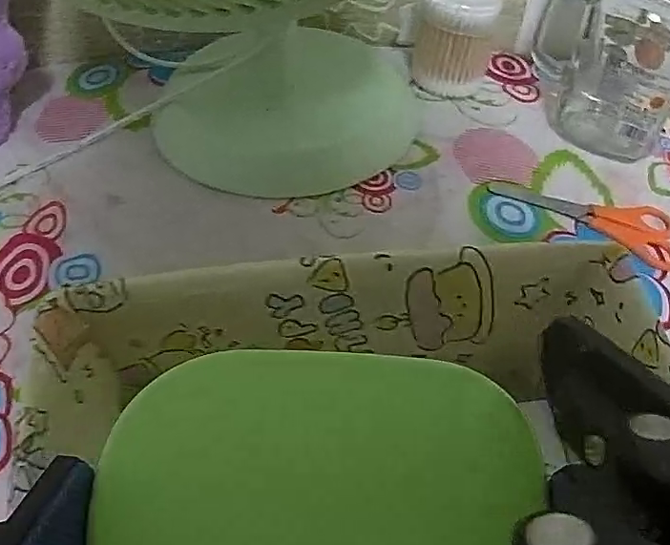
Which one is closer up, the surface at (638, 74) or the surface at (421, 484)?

The surface at (421, 484)

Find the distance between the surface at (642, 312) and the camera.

17.6 cm

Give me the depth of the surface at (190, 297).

17.5 cm

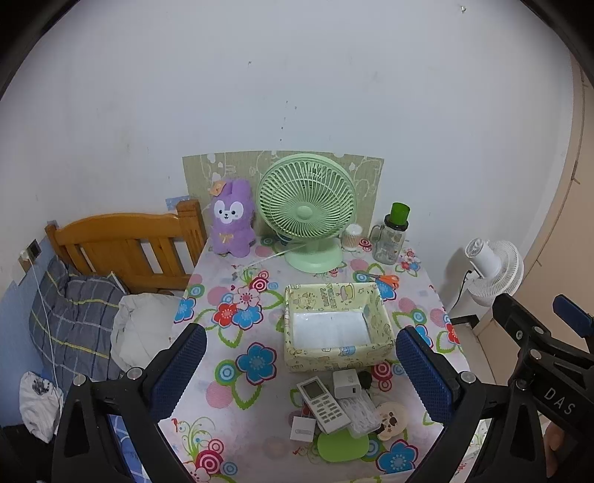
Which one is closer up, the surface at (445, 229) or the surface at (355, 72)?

The surface at (355, 72)

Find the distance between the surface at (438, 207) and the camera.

71.1 cm

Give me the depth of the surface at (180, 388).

7.7 cm

